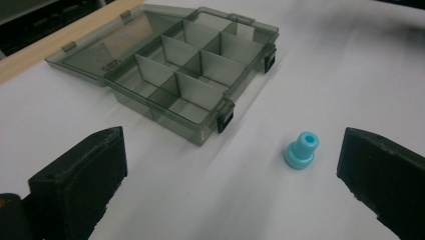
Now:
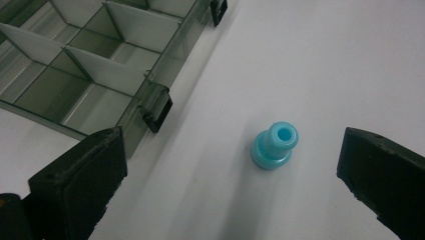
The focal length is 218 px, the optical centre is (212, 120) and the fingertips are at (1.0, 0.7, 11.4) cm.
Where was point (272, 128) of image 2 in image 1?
[302, 134]
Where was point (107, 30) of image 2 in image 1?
[195, 67]
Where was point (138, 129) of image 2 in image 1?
[208, 128]
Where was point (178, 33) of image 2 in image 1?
[244, 72]
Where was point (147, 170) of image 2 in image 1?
[211, 156]
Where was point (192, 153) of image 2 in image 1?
[243, 150]
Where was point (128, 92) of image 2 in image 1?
[205, 106]
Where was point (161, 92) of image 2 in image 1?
[230, 106]
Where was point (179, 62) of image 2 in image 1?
[239, 92]
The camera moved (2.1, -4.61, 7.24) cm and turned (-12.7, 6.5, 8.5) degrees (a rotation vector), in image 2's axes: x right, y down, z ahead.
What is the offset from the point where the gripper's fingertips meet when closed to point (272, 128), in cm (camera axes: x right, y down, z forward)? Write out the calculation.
Match in image 1: (302, 134)
Lens distortion: small
Corrected for the turn = (302, 134) rotated by (12.7, -6.5, -8.5) degrees = (273, 74)
Shift in y = 74 − 128 = -54 px
Pixels from centre = 74 − 120 = -46 px
Depth = (focal length × move down − pixels from centre × move ahead) ÷ shift = (218 × (-4.61) − (-46) × 7.24) ÷ (-54) = (-1004.98 − (-333.04)) ÷ (-54) = -671.94 ÷ (-54) = 12.4 cm
Right of the camera = (x − centre x) × depth ÷ focal length = (272 − 212) × 12.4 ÷ 218 = 3.4 cm
Down from the camera = (y − centre y) × depth ÷ focal length = (128 − 120) × 12.4 ÷ 218 = 0.5 cm
From the fingertips = (right, down, depth) − fingertips = (3.4, 0.5, 12.4) − (1.0, 0.7, 11.4) = (2.4, -0.2, 1.0) cm
Would closing now pinch that exact spot? maybe
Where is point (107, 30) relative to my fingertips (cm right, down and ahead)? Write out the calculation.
Match in image 1: (195, 67)
Lens distortion: small
Corrected for the turn = (195, 67) rotated by (12.7, -6.5, -8.5) degrees = (155, 16)
Shift in x = 155 − 107 = 48 px
Pixels from centre = 155 − 212 = -57 px
Depth = (focal length × move right − pixels from centre × move ahead) ÷ shift = (218 × 2.1 − (-57) × 7.24) ÷ 48 = (457.8 − (-412.68)) ÷ 48 = 870.48 ÷ 48 = 18.1 cm
Right of the camera = (x − centre x) × depth ÷ focal length = (107 − 212) × 18.1 ÷ 218 = -8.7 cm
Down from the camera = (y − centre y) × depth ÷ focal length = (30 − 120) × 18.1 ÷ 218 = -7.5 cm
From the fingertips = (right, down, depth) − fingertips = (-8.7, -7.5, 18.1) − (1.0, 0.7, 11.4) = (-9.7, -8.2, 6.7) cm
Would closing now pinch that exact spot? no
